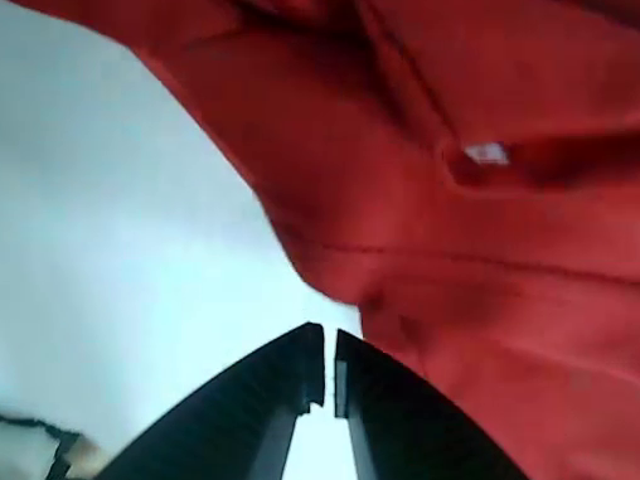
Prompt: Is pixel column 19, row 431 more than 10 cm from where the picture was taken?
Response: yes

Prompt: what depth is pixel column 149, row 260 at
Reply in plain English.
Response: It's about 16.4 cm away.

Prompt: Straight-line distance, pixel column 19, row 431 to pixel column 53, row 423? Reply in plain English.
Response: 1.2 cm or so.

